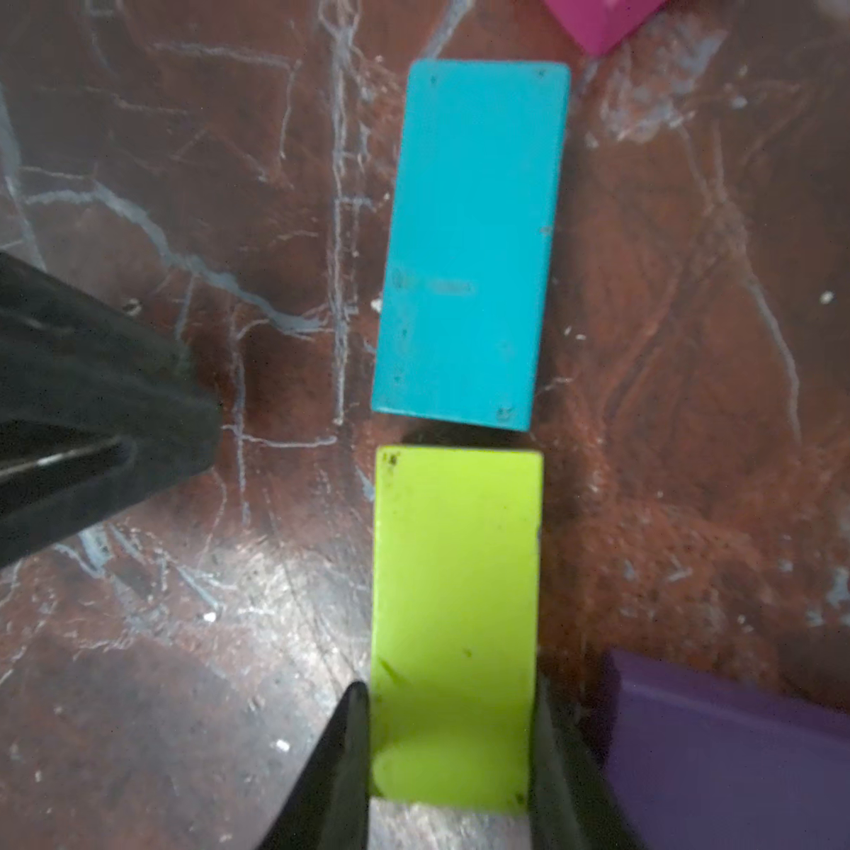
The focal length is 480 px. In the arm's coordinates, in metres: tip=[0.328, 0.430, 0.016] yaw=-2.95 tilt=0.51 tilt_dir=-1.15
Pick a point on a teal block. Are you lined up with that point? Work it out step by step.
Teal block: pixel (469, 242)
Where the gripper would land: (447, 700)
Error right in the image ≈ 0.005 m
Error up in the image ≈ 0.080 m
Image right, in the arm's axes = (cos(yaw), sin(yaw)) = (cos(-2.95), sin(-2.95)) = (-0.982, -0.190)
Image up, in the arm's axes = (-sin(yaw), cos(yaw)) = (0.190, -0.982)
Move = error right × image right + error up × image up = 0.005 × (-0.982, -0.190) + 0.080 × (0.190, -0.982) = (0.010, -0.080) m
New position = tip + move = (0.328, 0.430) + (0.010, -0.080) = (0.338, 0.350) m
Distance to move = √(0.010² + (-0.080)²) = 0.081 m
Lined up (within 0.02 m)? 0.081 ≥ 0.02, so no
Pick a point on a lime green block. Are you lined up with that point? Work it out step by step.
Lime green block: pixel (455, 610)
Where the gripper would land: (447, 700)
Error right in the image ≈ 0.003 m
Error up in the image ≈ 0.020 m
Image right, in the arm's axes = (cos(yaw), sin(yaw)) = (cos(-2.95), sin(-2.95)) = (-0.982, -0.190)
Image up, in the arm's axes = (-sin(yaw), cos(yaw)) = (0.190, -0.982)
Move = error right × image right + error up × image up = 0.003 × (-0.982, -0.190) + 0.020 × (0.190, -0.982) = (0.001, -0.020) m
New position = tip + move = (0.328, 0.430) + (0.001, -0.020) = (0.329, 0.410) m
Distance to move = √(0.001² + (-0.020)²) = 0.02002 m
Lined up (within 0.02 m)? 0.02002 ≥ 0.02, so no
